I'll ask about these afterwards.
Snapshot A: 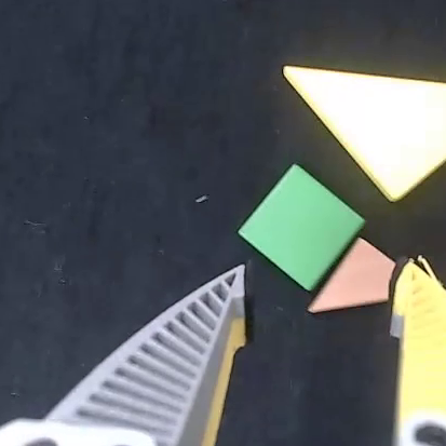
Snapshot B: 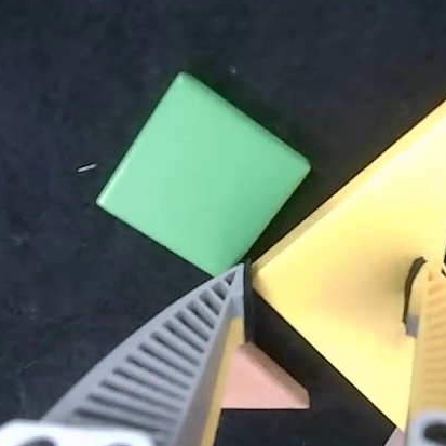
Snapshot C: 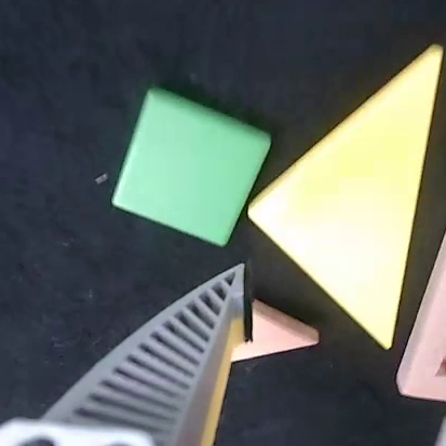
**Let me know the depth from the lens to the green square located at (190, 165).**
0.14 m

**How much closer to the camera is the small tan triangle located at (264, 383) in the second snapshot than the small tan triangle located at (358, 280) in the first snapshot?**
0.06 m

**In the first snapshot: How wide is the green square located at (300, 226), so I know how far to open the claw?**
0.04 m

